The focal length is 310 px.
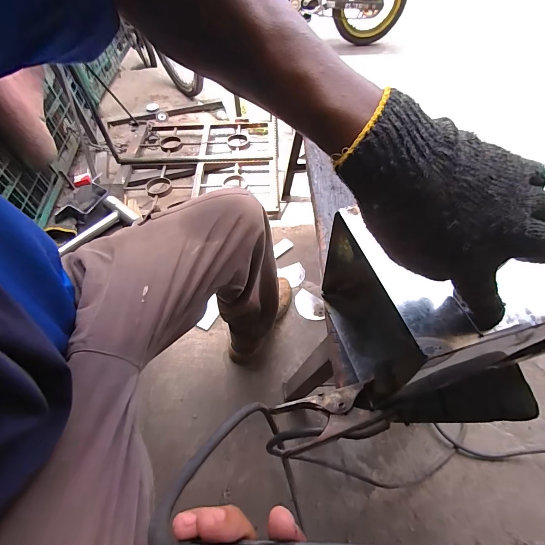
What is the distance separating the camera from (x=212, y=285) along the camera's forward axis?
450 millimetres

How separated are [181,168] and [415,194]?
127.3 centimetres

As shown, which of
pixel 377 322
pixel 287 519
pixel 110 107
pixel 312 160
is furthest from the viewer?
pixel 110 107

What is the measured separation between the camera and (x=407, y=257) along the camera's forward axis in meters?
0.220

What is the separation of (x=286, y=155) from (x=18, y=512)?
4.944ft

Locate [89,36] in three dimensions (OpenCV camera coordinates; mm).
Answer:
(-116, -150, 195)

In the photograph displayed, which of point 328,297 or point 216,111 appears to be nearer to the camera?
point 328,297

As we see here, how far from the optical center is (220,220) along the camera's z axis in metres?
0.456

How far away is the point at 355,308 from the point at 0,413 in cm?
41.0

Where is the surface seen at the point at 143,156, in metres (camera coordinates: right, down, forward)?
(-0.577, -0.521, 1.375)

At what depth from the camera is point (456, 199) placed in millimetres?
182

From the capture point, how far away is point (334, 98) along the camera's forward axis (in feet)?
0.596

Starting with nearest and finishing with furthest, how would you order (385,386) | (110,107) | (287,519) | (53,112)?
(287,519) → (385,386) → (53,112) → (110,107)

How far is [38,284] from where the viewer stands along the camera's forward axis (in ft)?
0.986

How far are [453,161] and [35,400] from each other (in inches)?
12.32

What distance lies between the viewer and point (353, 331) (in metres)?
0.461

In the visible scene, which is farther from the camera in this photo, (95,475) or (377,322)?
(377,322)

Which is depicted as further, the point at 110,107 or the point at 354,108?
the point at 110,107

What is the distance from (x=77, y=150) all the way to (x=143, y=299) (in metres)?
1.350

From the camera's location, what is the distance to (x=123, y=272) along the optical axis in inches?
16.44

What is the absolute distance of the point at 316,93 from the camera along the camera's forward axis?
18.2 cm

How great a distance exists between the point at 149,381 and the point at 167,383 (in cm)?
4.7

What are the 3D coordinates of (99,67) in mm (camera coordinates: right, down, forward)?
(-1006, -1193, 1786)
